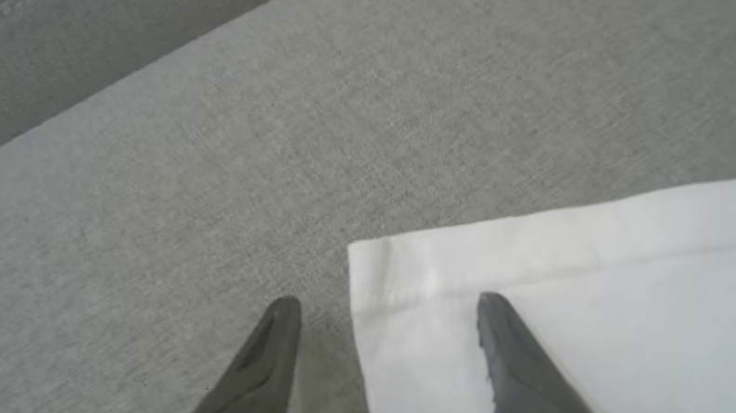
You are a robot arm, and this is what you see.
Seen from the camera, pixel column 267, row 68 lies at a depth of 15.5 cm.
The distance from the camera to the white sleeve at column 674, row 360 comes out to 9.1 cm.
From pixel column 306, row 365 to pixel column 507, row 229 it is 5.9 cm.
